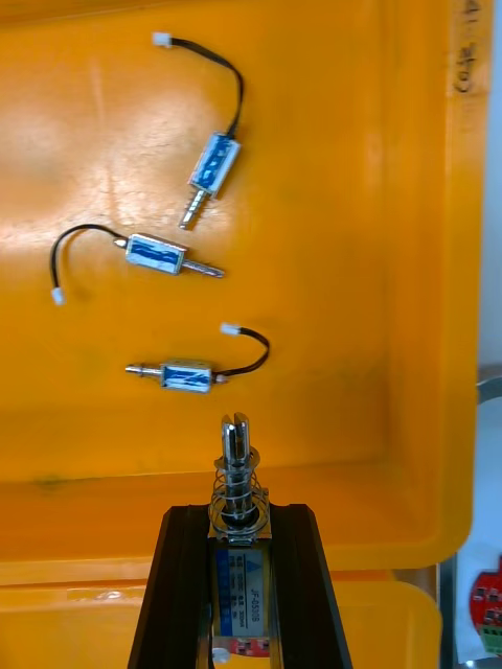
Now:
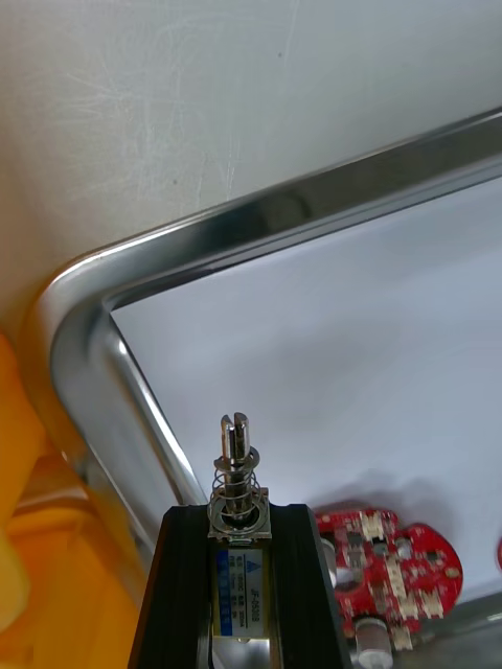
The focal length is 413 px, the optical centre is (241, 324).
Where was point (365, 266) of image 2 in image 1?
out of view
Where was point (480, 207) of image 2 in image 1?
out of view
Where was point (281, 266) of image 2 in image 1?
out of view
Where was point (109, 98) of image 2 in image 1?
out of view
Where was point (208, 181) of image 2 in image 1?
out of view
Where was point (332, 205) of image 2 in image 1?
out of view
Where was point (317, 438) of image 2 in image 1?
out of view
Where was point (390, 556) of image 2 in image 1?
out of view
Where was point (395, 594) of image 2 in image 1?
out of view
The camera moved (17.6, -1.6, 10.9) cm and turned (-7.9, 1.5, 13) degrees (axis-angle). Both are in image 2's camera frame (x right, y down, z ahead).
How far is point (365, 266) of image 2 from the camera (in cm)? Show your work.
In image 1: out of view, so can't triangulate
Estimated depth ≈ 14.5 cm
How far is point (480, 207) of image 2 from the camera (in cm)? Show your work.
In image 1: out of view, so can't triangulate
Estimated depth ≈ 14.0 cm
